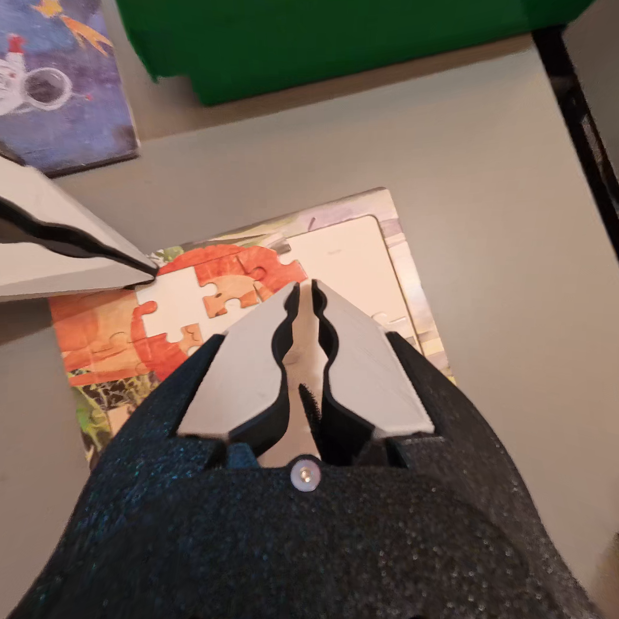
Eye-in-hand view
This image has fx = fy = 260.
**Question:** How far away does pixel (71, 273) sit from the point where this was shot? Tell me briefly.
**Answer:** 117 millimeters.

**Question:** Which of pixel (0, 315) and pixel (508, 156) is at the greater distance from the camera? Answer in a sentence.
**Answer:** That's pixel (508, 156).

**Question:** Seen from the camera, which is farther off, pixel (413, 230) or pixel (406, 357)? Answer in a sentence.
**Answer:** The more distant is pixel (413, 230).

**Question:** What is the depth value of the board seen at (335, 261)? Tell me briefly.
**Answer:** About 163 millimeters from the camera.

**Question:** Range to pixel (419, 159)? Answer in a sentence.
**Answer:** The depth is 171 millimeters.

**Question:** Could you estimate how far pixel (273, 381) is from the camera? Tell me briefly.
**Answer:** Roughly 76 millimeters.

